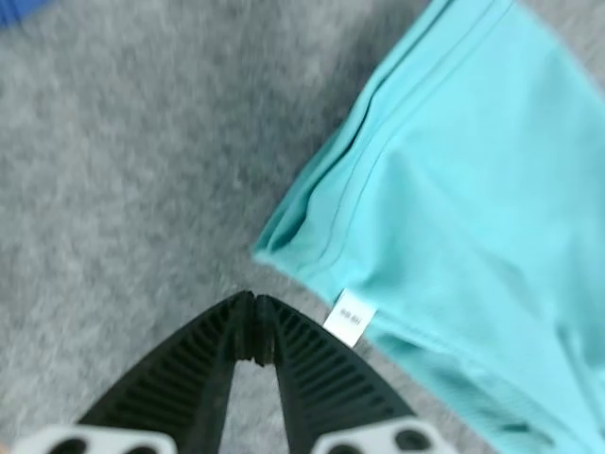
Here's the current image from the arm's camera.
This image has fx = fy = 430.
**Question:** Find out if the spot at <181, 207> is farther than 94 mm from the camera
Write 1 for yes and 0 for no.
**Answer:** 1

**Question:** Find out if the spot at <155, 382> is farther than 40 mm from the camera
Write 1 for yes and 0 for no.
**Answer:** 1

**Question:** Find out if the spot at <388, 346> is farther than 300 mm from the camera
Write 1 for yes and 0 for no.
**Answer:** 0

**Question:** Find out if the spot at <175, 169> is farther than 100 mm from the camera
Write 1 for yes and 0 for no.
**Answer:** 1

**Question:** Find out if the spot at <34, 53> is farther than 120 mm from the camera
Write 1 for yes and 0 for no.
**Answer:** 1

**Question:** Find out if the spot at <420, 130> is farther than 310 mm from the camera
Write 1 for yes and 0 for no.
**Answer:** 0

